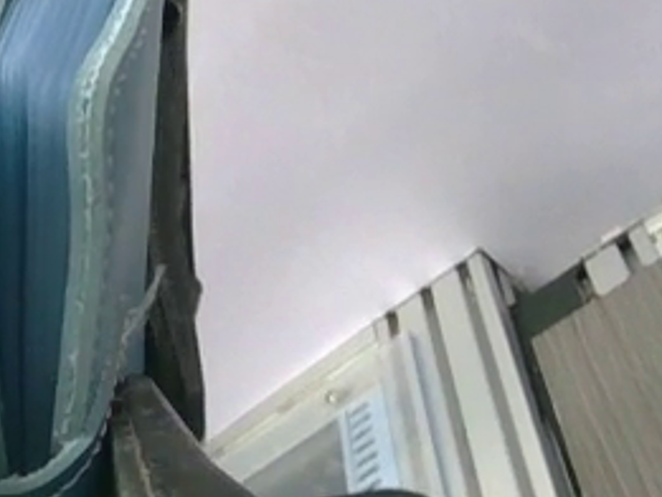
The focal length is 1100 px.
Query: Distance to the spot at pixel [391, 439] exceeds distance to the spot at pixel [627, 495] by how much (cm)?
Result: about 13.7 centimetres
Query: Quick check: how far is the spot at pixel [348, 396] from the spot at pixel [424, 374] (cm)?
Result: about 6.3 centimetres
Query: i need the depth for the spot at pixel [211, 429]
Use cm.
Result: about 84.4 centimetres
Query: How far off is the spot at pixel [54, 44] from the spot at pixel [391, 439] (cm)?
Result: about 61.2 centimetres
